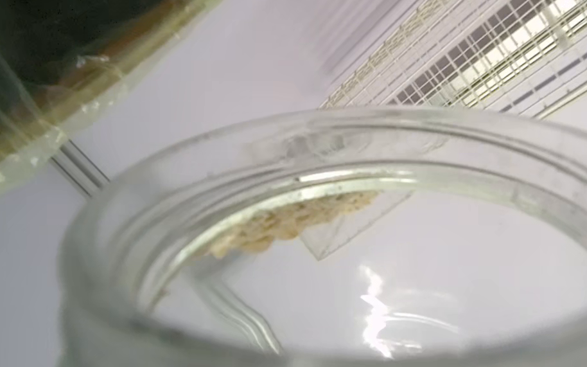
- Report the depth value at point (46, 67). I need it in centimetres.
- About 14.1 centimetres.
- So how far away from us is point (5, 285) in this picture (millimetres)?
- 638 millimetres.
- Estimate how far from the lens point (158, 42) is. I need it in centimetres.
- Close to 15.2 centimetres.
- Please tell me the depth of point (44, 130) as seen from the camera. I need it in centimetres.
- Close to 14.1 centimetres.
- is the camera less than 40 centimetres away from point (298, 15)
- No
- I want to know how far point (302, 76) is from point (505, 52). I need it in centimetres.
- That's roughly 23.4 centimetres.
